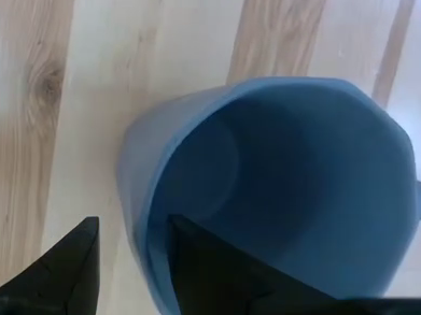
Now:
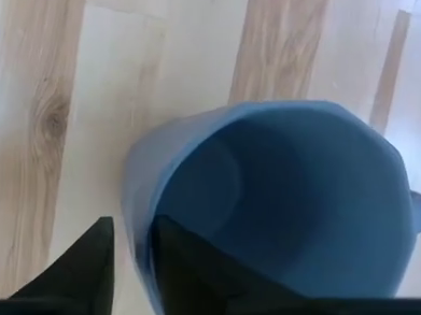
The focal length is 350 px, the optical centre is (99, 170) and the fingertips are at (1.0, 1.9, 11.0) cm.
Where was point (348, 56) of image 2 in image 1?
[354, 22]
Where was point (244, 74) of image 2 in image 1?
[247, 41]
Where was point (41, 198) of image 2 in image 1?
[35, 168]
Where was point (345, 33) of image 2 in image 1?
out of view
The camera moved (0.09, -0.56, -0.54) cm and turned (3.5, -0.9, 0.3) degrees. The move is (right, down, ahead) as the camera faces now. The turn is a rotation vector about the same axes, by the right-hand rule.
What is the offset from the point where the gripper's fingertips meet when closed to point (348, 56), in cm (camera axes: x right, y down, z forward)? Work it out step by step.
Match in image 1: (354, 22)
Lens distortion: small
With the camera's turn undone = (354, 22) rotated by (-3.5, 0.9, -0.3) degrees = (356, 44)
Shift in y = 44 - 56 = -12 px
Pixels from centre = 44 - 170 = -126 px
Depth = (focal length * move down - pixels from centre * move ahead) / shift = (350 * (-0.56) - (-126) * (-0.54)) / (-12) = (-196 - 68.04) / (-12) = -264.04 / (-12) = 22.0 cm
Right of the camera: about 15.9 cm
Down from the camera: about -7.3 cm
From the fingertips = (right, down, depth) - fingertips = (15.9, -7.3, 22.0) - (1.0, 1.9, 11.0) = (14.9, -9.2, 11.0) cm
Between the fingers? no
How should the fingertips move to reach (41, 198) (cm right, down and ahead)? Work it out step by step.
Match in image 1: (35, 168)
Lens distortion: small
With the camera's turn undone = (35, 168) rotated by (-3.5, 0.9, -0.3) degrees = (41, 190)
Shift in y = 190 - 198 = -8 px, too small to triangulate
Depth: about 21.1 cm
Right of the camera = (x - centre x) * depth / focal length = (41 - 99) * 21.1 / 350 = -3.5 cm
Down from the camera = (y - centre y) * depth / focal length = (198 - 170) * 21.1 / 350 = 1.7 cm
From the fingertips = (right, down, depth) - fingertips = (-3.5, 1.7, 21.1) - (1.0, 1.9, 11.0) = (-4.5, -0.2, 10.1) cm
Between the fingers? no
